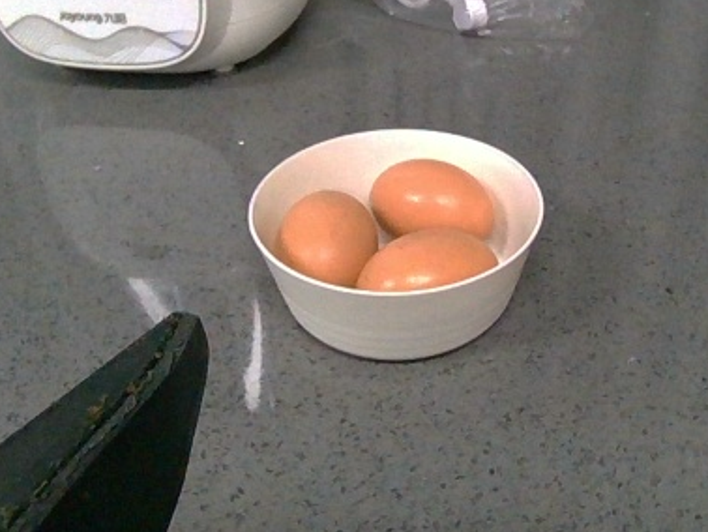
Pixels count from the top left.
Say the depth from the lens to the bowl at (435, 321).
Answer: 26.8 cm
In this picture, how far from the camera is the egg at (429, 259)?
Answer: 27.5 cm
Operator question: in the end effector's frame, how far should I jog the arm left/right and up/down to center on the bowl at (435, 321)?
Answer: Left by 0.8 cm / down by 11.3 cm
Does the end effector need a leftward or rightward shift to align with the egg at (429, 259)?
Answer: Left
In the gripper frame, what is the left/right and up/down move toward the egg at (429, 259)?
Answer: Left by 1.0 cm / down by 9.7 cm
